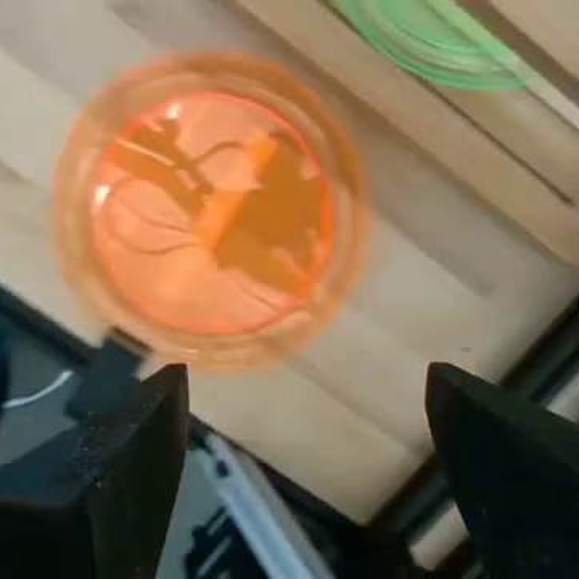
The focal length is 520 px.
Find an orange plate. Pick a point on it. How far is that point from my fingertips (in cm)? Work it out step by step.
Where the fingertips would meet: at (316, 382), depth ≈ 10.9 cm
Orange plate: at (209, 209), depth ≈ 24.9 cm
Ahead = object depth − fingertip depth = 24.9 − 10.9 = 14.0 cm
Right of the fingertips ≈ -3.7 cm
Down from the fingertips ≈ -5.8 cm
Straight-line distance = √(ahead² + right² + down²) = √(14.0² + (-3.7)² + (-5.8)²) = 15.6 cm
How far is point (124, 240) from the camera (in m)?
0.253
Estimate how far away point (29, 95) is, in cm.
23.9
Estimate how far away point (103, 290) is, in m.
0.261
